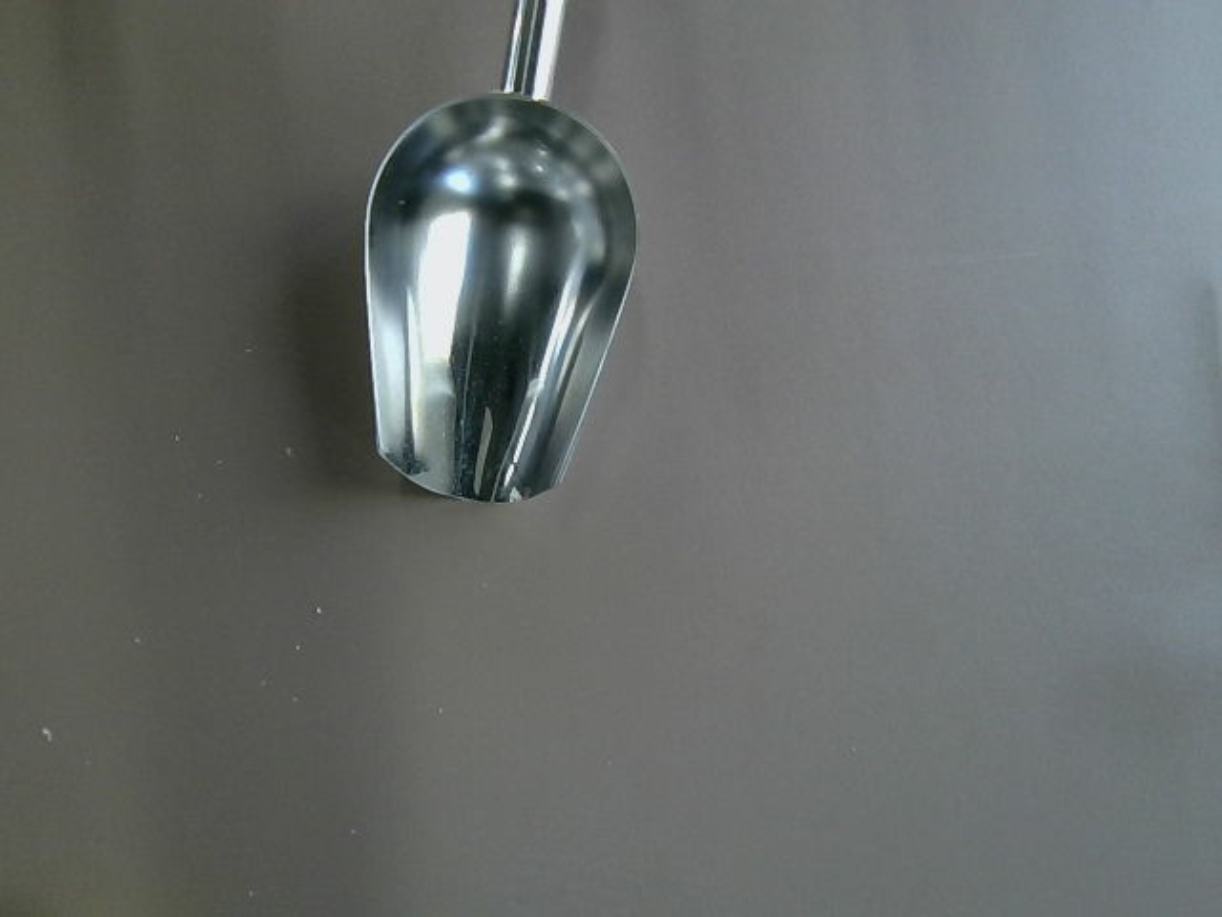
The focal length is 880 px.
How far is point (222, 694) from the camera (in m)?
0.344
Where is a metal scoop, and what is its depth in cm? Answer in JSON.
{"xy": [495, 308], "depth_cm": 33.3}
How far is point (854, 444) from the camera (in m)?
0.360
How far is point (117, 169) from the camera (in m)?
0.350
